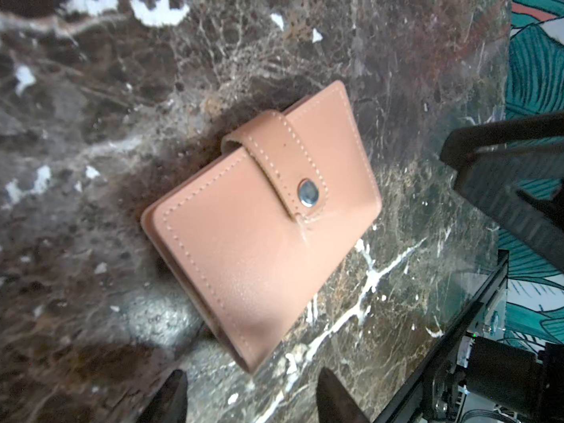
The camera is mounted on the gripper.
(1) Tell me how to nudge the arm so it's aiming right at the tan card holder at (x=252, y=232). (in centimetres)
Solution: 0.1 cm right; 4.5 cm up
